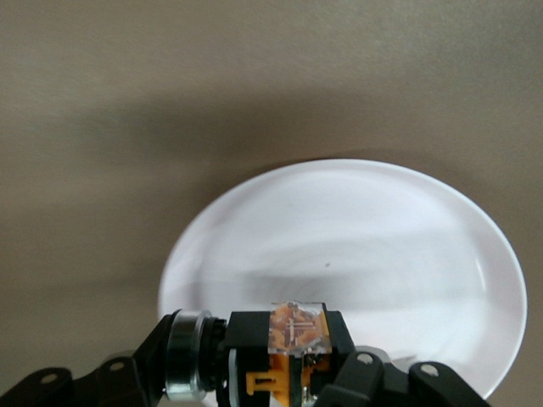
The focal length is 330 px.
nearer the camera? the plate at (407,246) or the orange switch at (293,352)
Should be the orange switch.
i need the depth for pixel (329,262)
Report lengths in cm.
Estimated at 17.0 cm.
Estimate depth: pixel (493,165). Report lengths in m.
Around 0.150 m.
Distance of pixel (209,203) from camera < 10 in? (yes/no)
yes
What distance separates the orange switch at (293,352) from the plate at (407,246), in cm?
Best guess: 8.3 cm.
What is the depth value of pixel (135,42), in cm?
It's 14.7 cm away.
